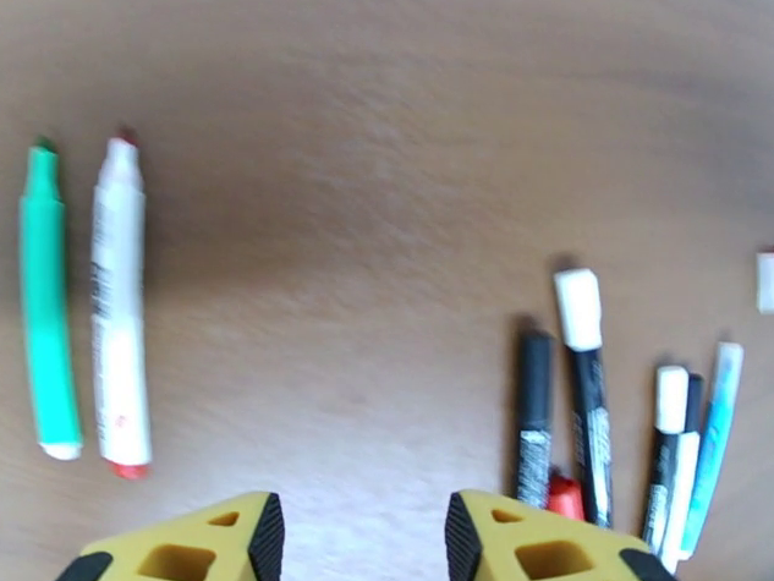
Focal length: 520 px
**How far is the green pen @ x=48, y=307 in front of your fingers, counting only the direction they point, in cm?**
8 cm

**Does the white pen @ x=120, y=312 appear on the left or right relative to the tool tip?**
left

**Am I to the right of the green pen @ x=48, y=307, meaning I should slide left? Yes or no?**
yes

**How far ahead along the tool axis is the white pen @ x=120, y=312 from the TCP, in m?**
0.08 m

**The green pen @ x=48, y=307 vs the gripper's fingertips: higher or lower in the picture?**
higher

